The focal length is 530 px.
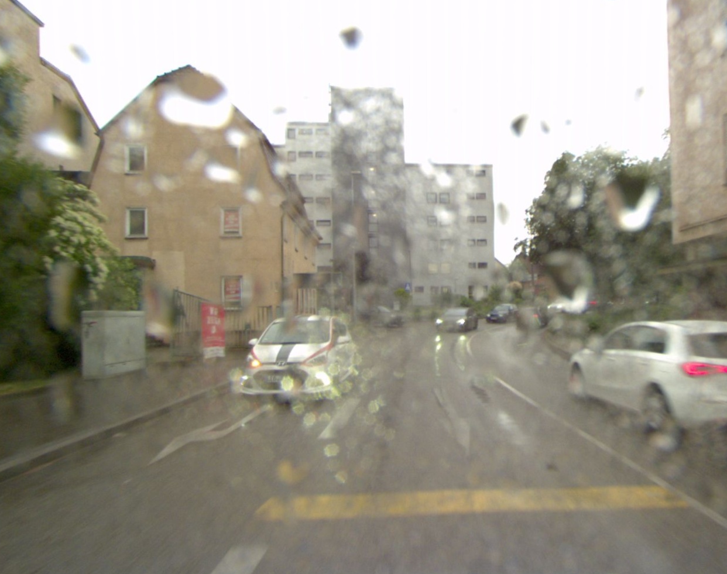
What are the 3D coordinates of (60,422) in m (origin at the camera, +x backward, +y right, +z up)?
(-8.58, -4.40, -2.03)

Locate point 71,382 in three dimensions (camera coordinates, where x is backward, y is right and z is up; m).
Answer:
(-13.27, -6.55, -2.24)

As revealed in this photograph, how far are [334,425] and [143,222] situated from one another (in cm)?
2327

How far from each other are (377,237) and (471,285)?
41.3ft

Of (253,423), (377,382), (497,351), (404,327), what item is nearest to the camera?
(253,423)

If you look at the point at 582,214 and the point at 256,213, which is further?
the point at 582,214

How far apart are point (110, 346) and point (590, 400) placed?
10319mm

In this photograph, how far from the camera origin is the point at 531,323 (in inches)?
1366

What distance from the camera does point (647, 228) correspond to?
2598cm

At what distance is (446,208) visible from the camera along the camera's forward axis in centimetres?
6265

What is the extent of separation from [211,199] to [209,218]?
2.60 feet

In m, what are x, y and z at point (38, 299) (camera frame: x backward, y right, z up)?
(-13.17, -7.13, -0.33)

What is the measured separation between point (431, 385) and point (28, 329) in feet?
29.6

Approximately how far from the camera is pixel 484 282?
6201 centimetres

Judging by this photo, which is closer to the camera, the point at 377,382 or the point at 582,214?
the point at 377,382

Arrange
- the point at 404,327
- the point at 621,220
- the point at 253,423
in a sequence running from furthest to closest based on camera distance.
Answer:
the point at 404,327, the point at 621,220, the point at 253,423

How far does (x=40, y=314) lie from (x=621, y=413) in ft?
41.9

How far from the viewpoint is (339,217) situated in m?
62.4

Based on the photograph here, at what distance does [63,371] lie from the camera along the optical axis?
13.9 metres

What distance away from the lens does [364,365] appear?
16.0 meters

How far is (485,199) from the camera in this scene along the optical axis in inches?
2462

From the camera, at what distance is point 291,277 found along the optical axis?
2630cm

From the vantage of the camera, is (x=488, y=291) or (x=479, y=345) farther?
(x=488, y=291)
